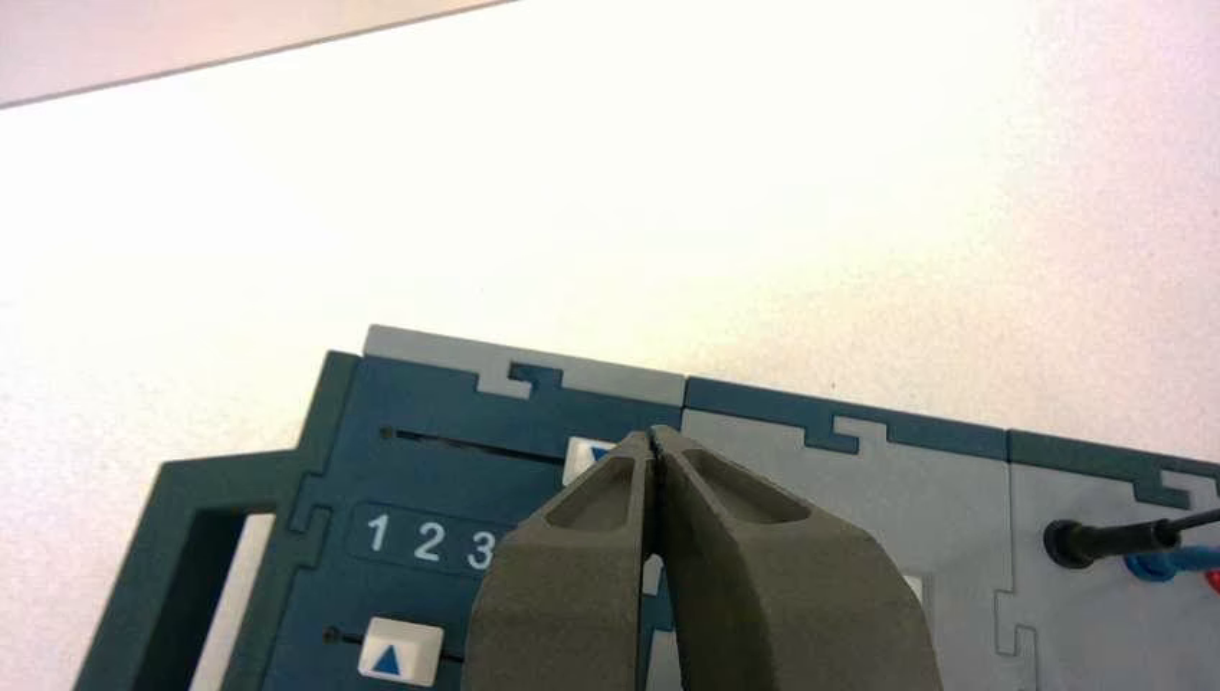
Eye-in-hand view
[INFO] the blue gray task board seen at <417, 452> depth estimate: 7.1 in
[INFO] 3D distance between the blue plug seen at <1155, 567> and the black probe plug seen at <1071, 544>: 1.0 in
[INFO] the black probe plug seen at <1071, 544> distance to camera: 6.8 in
